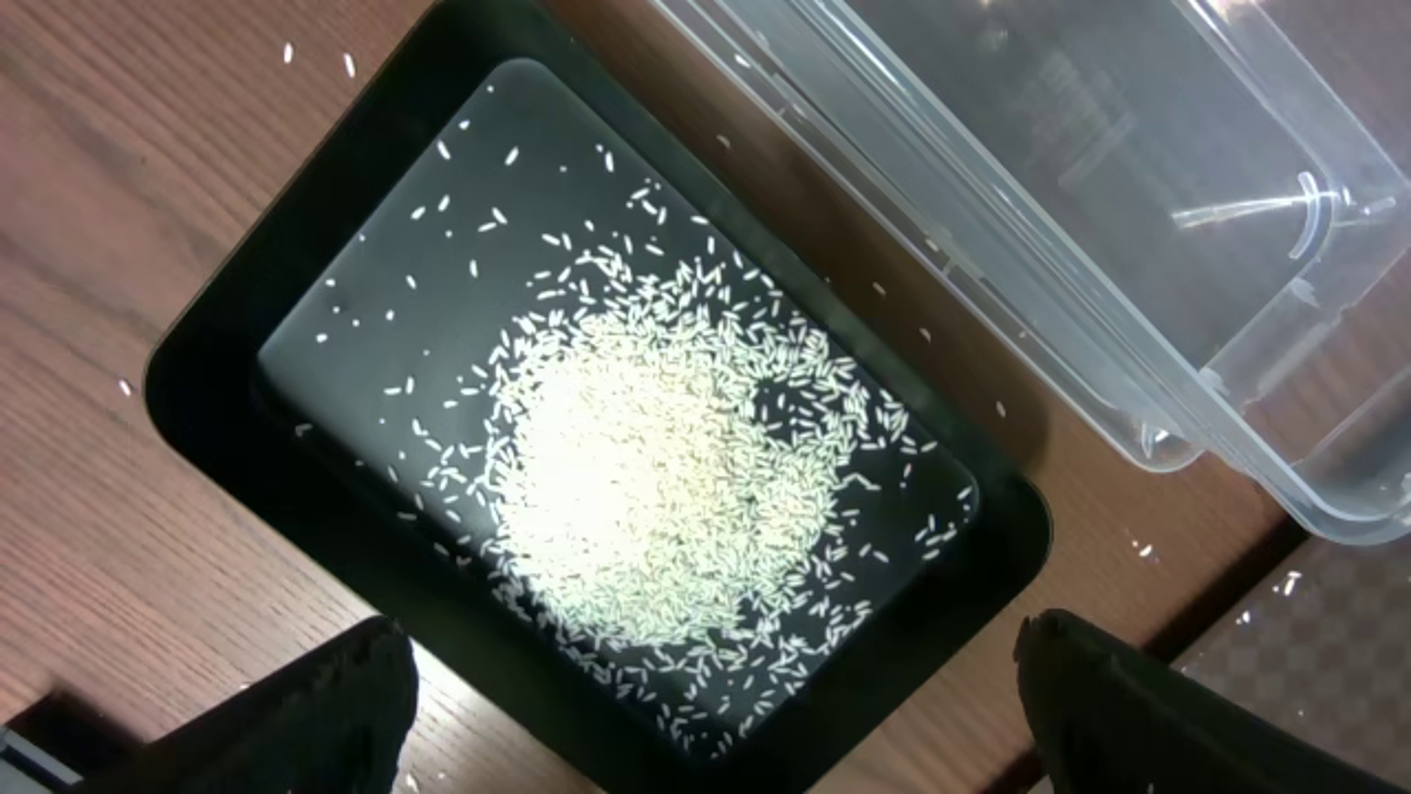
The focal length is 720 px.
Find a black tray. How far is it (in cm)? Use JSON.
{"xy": [223, 422], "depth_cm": 25.8}
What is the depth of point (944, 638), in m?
0.271
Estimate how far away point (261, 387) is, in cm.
27.1
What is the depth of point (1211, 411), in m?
0.185
